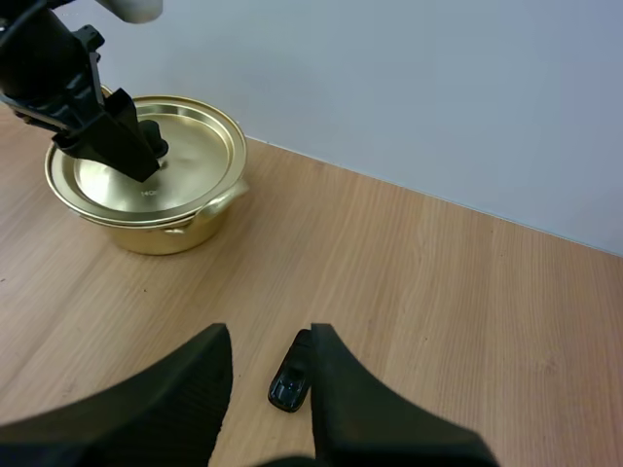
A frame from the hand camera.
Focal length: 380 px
In camera coordinates, the car at pixel (x=289, y=380) has a depth of 0.288m.
Of the pot at pixel (x=147, y=228) and pixel (x=330, y=79), the more distant from the viewpoint is pixel (x=330, y=79).
The z-distance from the camera to pixel (x=527, y=190) is 0.397m.
Comparing pixel (x=575, y=254) with pixel (x=112, y=161), the object at greater depth is pixel (x=575, y=254).
The distance between the lens and pixel (x=548, y=93) is 0.318m.
